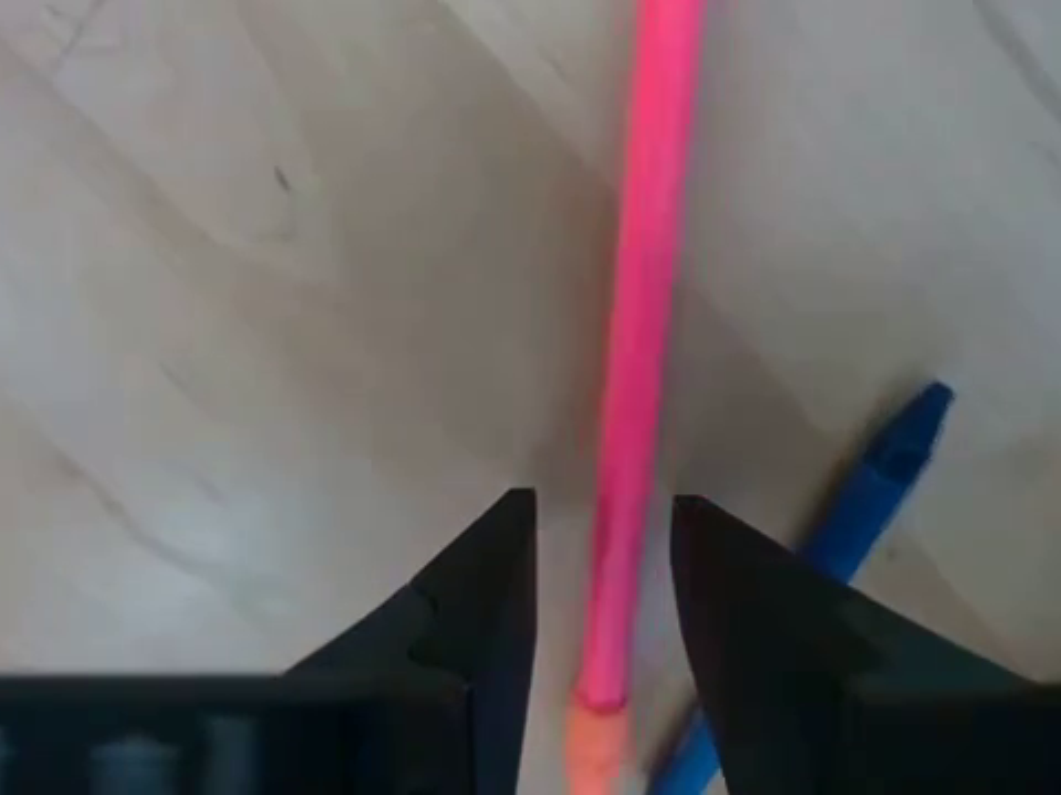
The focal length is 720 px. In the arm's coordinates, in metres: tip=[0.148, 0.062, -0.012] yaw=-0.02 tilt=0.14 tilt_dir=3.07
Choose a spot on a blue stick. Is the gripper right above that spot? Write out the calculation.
Blue stick: at (880, 478)
Spot straight below the gripper: (617, 513)
Gap right in the picture ≈ 0.037 m
Gap up in the picture ≈ 0.008 m
Picture right, in the arm's axes = (cos(yaw), sin(yaw)) = (cos(-0.02), sin(-0.02)) = (1.000, -0.020)
Picture up, in the arm's axes = (-sin(yaw), cos(yaw)) = (0.020, 1.000)
Move = gap right × picture right + gap up × picture up = 0.037 × (1.000, -0.020) + 0.008 × (0.020, 1.000) = (0.037, 0.007) m
Goal = tip + move = (0.148, 0.062) + (0.037, 0.007) = (0.185, 0.069) m
Distance to move = √(0.037² + 0.007²) = 0.038 m
Lined up (within 0.02 m)? 0.038 ≥ 0.02, so no
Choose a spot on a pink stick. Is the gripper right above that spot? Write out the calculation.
Pink stick: at (631, 332)
Spot straight below the gripper: (617, 513)
Gap right in the picture ≈ 0.000 m
Gap up in the picture ≈ 0.028 m
Picture right, in the arm's axes = (cos(yaw), sin(yaw)) = (cos(-0.02), sin(-0.02)) = (1.000, -0.020)
Picture up, in the arm's axes = (-sin(yaw), cos(yaw)) = (0.020, 1.000)
Move = gap right × picture right + gap up × picture up = 0.000 × (1.000, -0.020) + 0.028 × (0.020, 1.000) = (0.001, 0.028) m
Goal = tip + move = (0.148, 0.062) + (0.001, 0.028) = (0.149, 0.090) m
Distance to move = √(0.001² + 0.028²) = 0.028 m
Lined up (within 0.02 m)? 0.028 ≥ 0.02, so no
